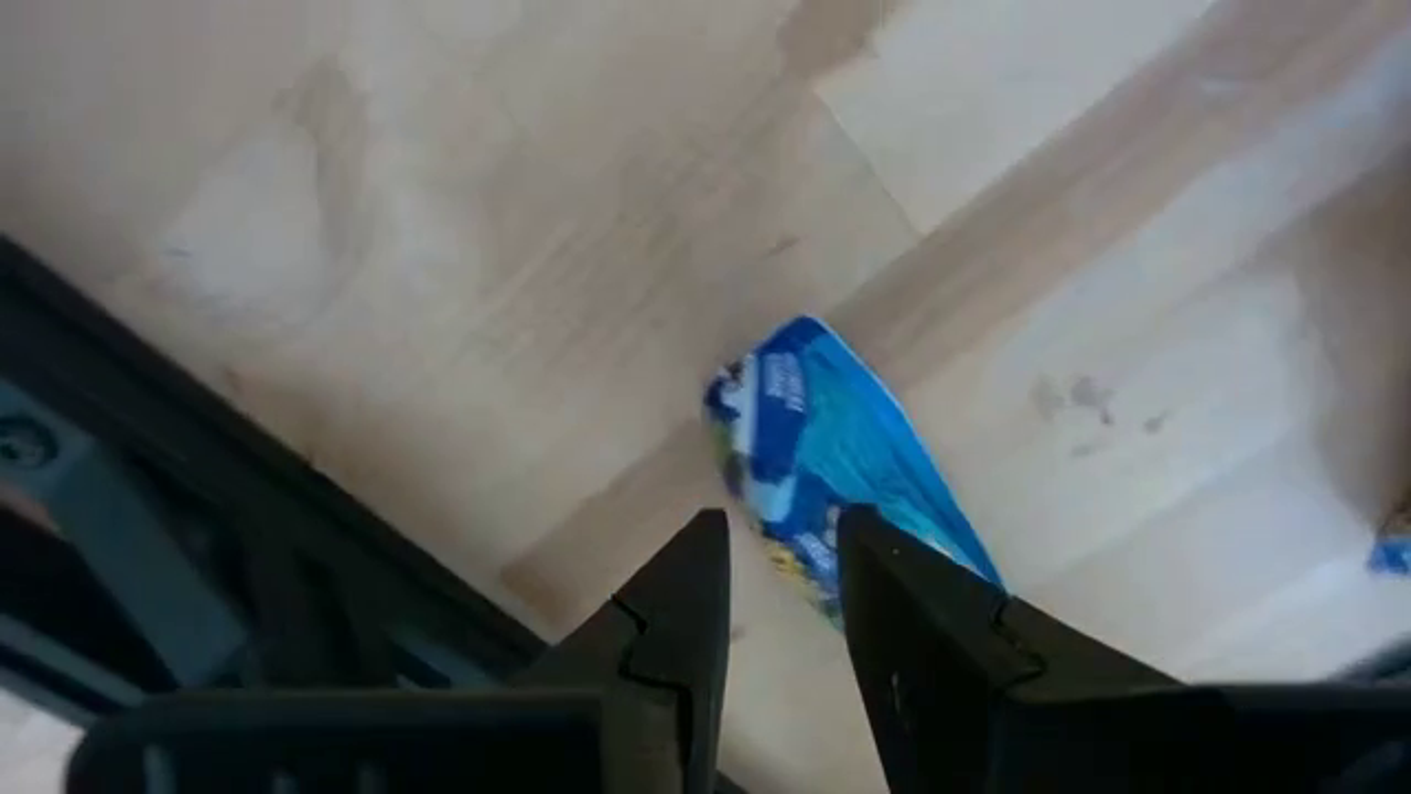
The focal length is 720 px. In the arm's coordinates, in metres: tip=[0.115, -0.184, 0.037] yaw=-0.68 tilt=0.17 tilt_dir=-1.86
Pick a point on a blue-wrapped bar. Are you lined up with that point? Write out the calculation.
Blue-wrapped bar: pixel (849, 473)
Where the gripper would land: (747, 394)
Offset right in the image: about 0.022 m
Offset up in the image: about -0.017 m
Image right, in the arm's axes = (cos(yaw), sin(yaw)) = (cos(-0.68), sin(-0.68)) = (0.778, -0.629)
Image up, in the arm's axes = (-sin(yaw), cos(yaw)) = (0.629, 0.778)
Move = offset right * image right + offset up * image up = 0.022 * (0.778, -0.629) + (-0.017) * (0.629, 0.778) = (0.006, -0.027) m
New position = tip + move = (0.115, -0.184) + (0.006, -0.027) = (0.121, -0.211) m
Length of the move = sqrt(0.006^2 + (-0.027)^2) = 0.028 m
Lined up (within 0.02 m)? 0.028 >= 0.02, so no
